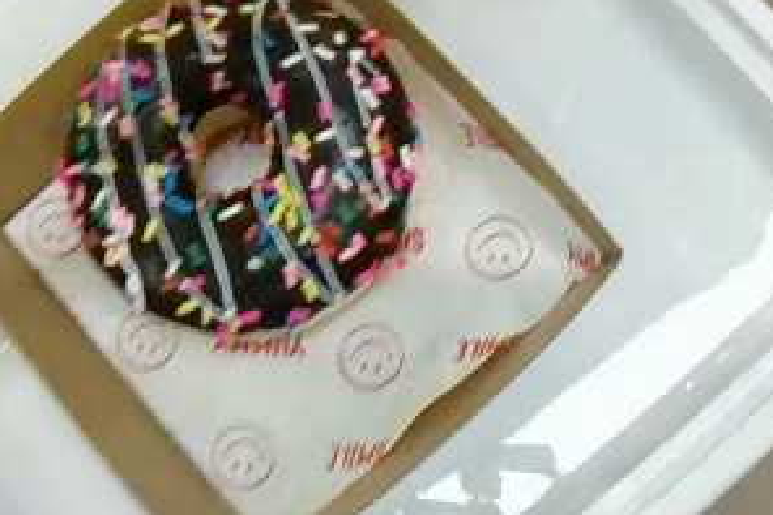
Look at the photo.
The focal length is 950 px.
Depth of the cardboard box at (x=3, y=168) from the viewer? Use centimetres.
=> I'd estimate 25.7 cm.
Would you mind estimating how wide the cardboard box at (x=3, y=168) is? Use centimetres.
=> Probably around 13.2 cm.
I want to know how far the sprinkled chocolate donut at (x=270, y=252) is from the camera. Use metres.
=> Somewhere near 0.225 m.
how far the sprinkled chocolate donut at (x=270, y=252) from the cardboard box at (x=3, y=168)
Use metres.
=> I get 0.089 m.
